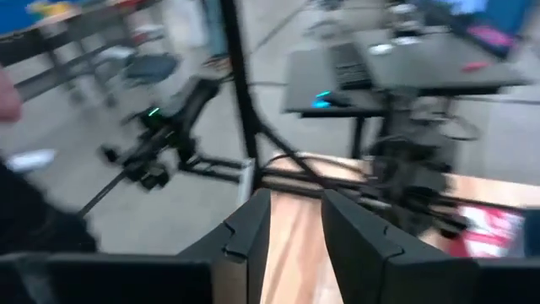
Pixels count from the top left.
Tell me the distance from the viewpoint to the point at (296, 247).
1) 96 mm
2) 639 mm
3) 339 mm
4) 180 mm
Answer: 2
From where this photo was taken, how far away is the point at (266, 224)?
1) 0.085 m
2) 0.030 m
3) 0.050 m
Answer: 1
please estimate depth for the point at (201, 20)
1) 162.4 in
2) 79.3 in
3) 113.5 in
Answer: 1
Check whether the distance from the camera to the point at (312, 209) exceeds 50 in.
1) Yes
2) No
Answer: 2
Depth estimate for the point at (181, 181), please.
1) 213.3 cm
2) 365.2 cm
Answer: 1
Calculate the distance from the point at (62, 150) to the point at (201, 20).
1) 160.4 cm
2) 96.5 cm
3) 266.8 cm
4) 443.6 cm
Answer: 3
